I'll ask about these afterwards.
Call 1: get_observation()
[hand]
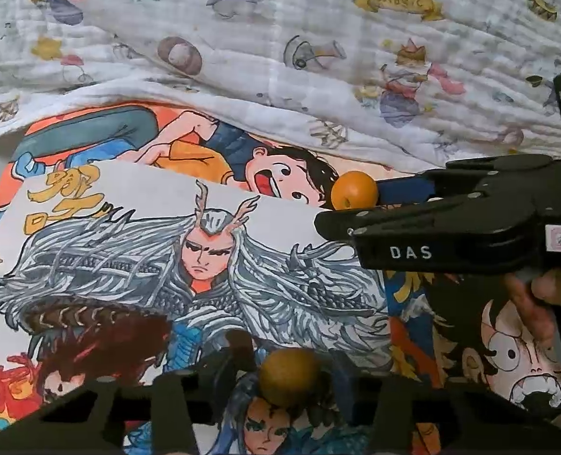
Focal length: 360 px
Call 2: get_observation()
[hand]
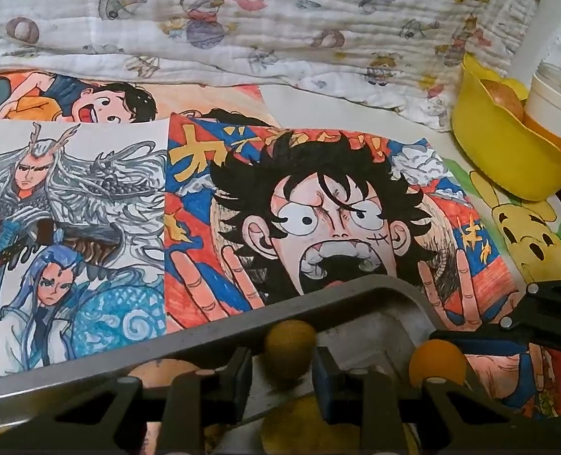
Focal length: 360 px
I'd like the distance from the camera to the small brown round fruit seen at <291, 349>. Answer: roughly 172mm
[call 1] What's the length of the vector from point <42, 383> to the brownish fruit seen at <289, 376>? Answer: roughly 113mm
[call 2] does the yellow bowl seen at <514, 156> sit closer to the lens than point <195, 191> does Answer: nope
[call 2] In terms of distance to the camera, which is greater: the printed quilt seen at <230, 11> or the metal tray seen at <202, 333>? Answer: the printed quilt
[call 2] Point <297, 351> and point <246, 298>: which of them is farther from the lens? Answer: point <246, 298>
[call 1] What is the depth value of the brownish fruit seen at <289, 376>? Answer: roughly 142mm
